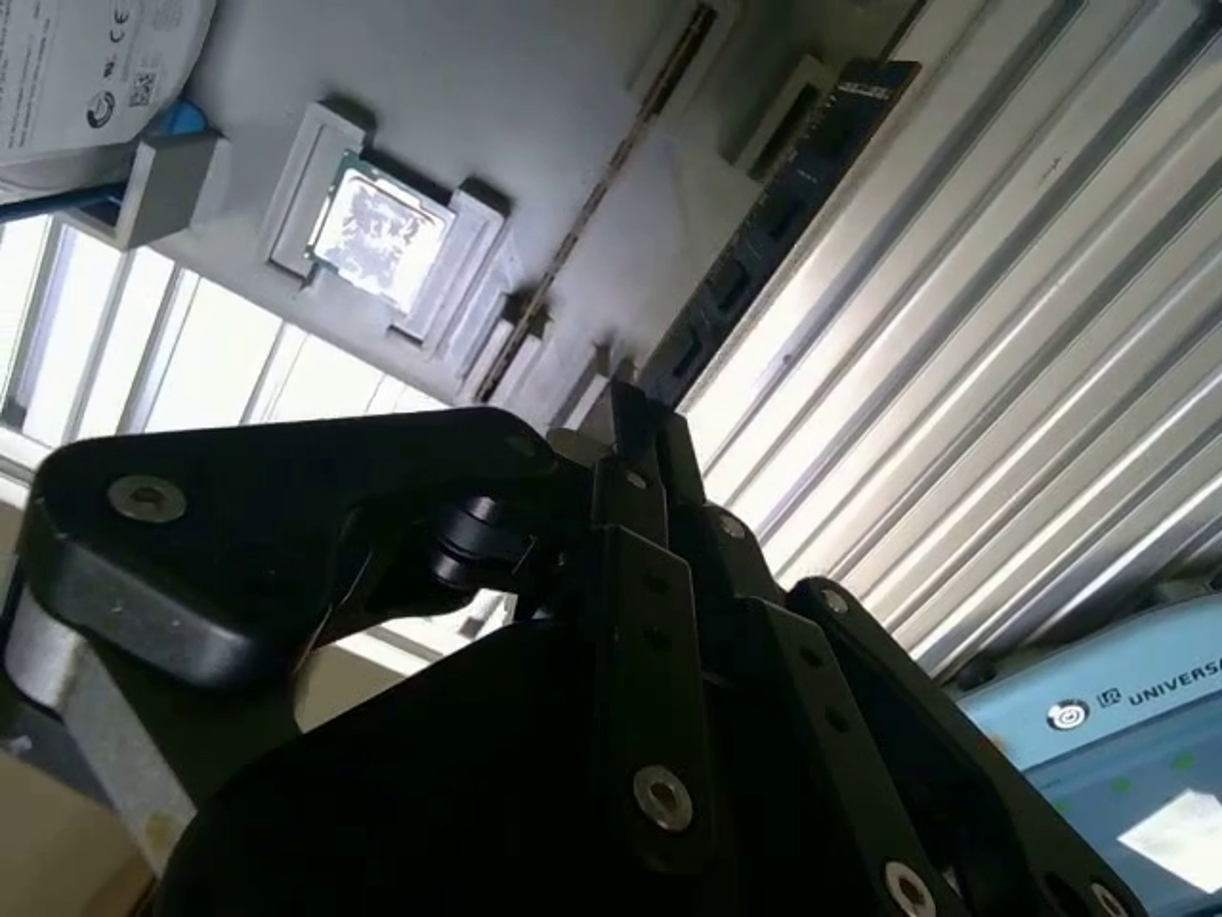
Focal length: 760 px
gripper aperture needed for the square silver processor chip (meters)?
approx. 0.036 meters
